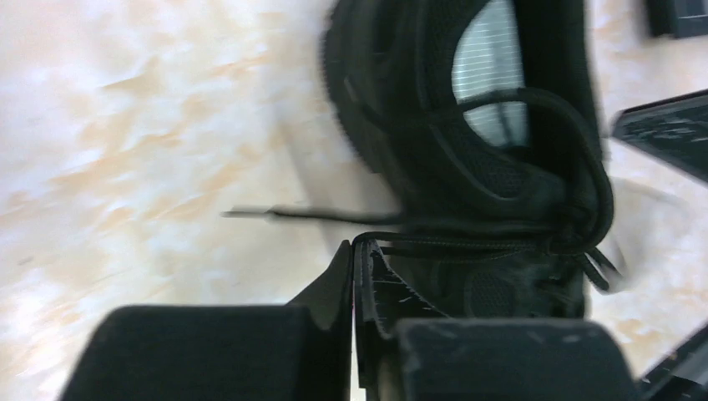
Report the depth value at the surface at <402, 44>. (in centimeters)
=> 14.0 centimeters
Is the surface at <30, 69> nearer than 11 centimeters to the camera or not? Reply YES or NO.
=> NO
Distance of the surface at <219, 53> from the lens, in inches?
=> 6.9 inches
